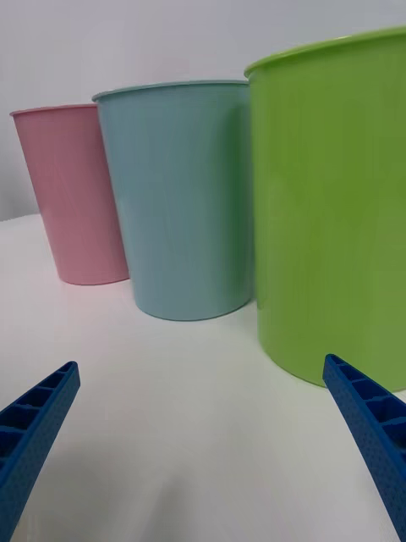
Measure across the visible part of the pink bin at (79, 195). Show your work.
Real size ≈ 22.2 cm
Opposite edges: (53, 106), (87, 284)
Apparent size = sqrt((87 - 53)^2 + (284 - 106)^2) = 181 px
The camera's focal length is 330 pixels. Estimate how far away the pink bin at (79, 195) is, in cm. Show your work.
Distance from the camera = focal length * real size / apparent size = 330 * 22.2 / 181 = 40.5 cm
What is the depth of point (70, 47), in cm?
66.9
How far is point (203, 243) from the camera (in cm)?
32.2
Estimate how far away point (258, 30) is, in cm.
50.4
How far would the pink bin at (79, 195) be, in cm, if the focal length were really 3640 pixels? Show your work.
Distance from the camera = focal length * real size / apparent size = 3640 * 22.2 / 181 = 446.5 cm
